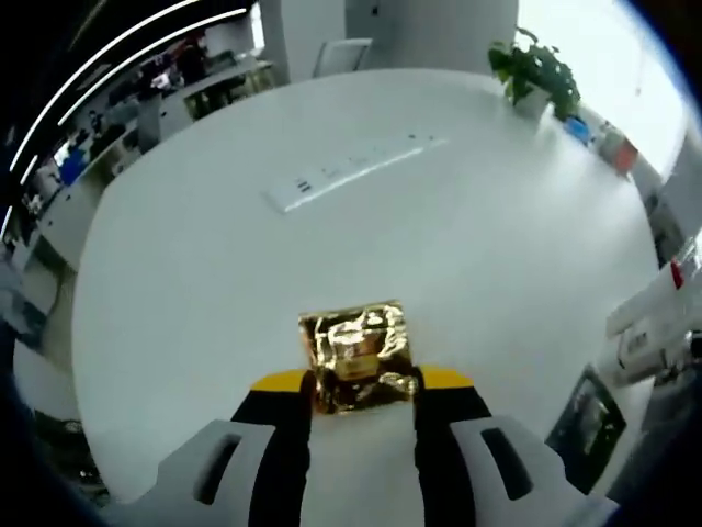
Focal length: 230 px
distance camera point [416, 276]
[A] 5 in
[B] 8 in
B
Say how far point [519, 381] is from point [416, 276].
[A] 9 in
[B] 5 in
B
Distance, point [467, 323] to point [321, 230]?
[A] 6 in
[B] 3 in
A
What depth would a depth sensor at the camera report for point [467, 323]?
[A] 2 in
[B] 3 in
[C] 13 in
[D] 7 in
D
is point [321, 230] behind point [438, 131] depth-wise
[A] No
[B] Yes
A
